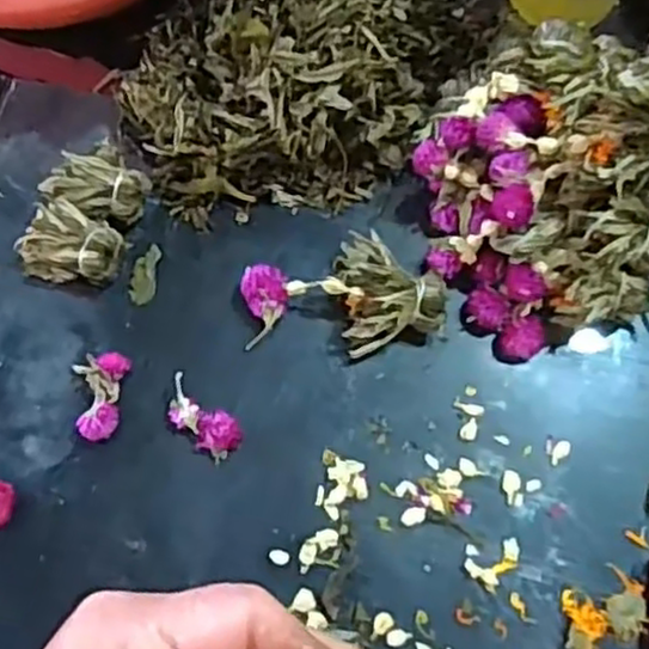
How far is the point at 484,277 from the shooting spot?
1.374 ft

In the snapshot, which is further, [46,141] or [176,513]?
[46,141]

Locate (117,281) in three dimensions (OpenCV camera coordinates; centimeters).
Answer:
(-10.5, -2.2, 41.8)

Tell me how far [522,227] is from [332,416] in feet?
0.408

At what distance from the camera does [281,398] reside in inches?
16.01

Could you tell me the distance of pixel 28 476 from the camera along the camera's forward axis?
0.390 metres

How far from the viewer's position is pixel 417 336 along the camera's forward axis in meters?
0.421

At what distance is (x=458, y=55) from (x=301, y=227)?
0.445ft

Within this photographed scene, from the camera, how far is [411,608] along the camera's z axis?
0.387 meters

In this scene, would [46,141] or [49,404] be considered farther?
[46,141]

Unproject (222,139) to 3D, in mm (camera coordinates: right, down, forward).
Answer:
(-52, -95, 417)

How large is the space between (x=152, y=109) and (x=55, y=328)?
122 millimetres

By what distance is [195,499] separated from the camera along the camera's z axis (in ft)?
1.294

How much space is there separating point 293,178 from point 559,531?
0.679ft

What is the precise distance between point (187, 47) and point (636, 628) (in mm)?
345

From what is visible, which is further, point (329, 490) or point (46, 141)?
point (46, 141)

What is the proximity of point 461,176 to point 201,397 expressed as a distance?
0.164 meters

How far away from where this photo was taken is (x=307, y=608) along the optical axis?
15.03 inches

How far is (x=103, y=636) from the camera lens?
234 millimetres

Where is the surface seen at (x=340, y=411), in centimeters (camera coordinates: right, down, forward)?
(0.6, 4.0, 41.0)

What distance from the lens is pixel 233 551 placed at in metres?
0.390
